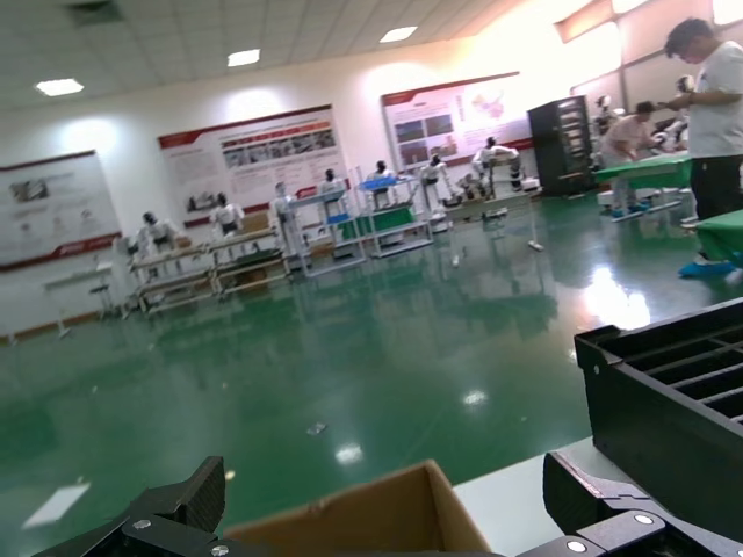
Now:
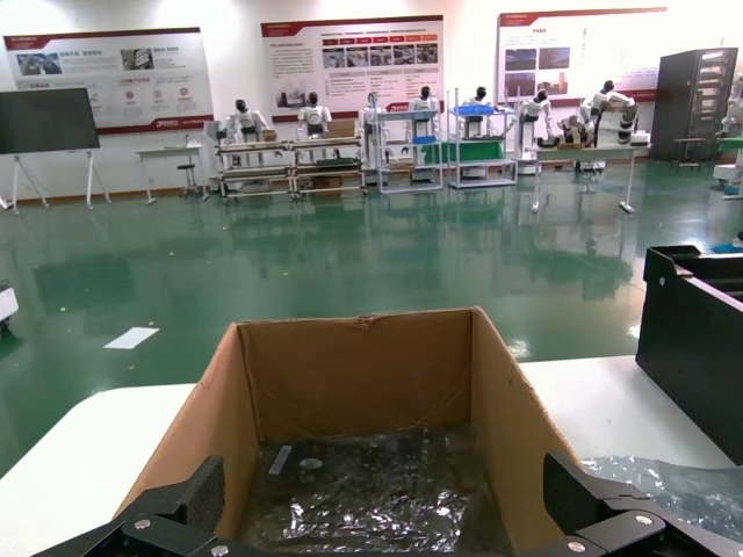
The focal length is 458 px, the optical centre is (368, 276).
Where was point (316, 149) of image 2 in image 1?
[234, 246]
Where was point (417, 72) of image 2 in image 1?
[318, 157]
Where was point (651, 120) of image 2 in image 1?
[535, 163]
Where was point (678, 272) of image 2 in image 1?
[609, 361]
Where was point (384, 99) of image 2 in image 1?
[292, 186]
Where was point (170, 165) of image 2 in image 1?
[81, 291]
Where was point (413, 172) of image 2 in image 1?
[334, 250]
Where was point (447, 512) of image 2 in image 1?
out of view
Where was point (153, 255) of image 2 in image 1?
[75, 394]
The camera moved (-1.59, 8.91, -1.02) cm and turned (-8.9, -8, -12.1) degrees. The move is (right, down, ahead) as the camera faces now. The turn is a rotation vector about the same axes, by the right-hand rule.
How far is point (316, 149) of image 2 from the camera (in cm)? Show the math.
Same point in image 1: (234, 246)
Lens distortion: small
With the camera's turn undone = (234, 246) rotated by (8.9, 8, 12.1) degrees = (315, 155)
Shift in y = 155 − 149 = 6 px, too small to triangulate
Estimated depth ≈ 619.8 cm
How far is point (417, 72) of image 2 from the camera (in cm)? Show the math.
Same point in image 1: (318, 157)
Lens distortion: small
With the camera's turn undone = (318, 157) rotated by (8.9, 8, 12.1) degrees = (416, 76)
Shift in y = 76 − 72 = 4 px, too small to triangulate
Estimated depth ≈ 631.5 cm
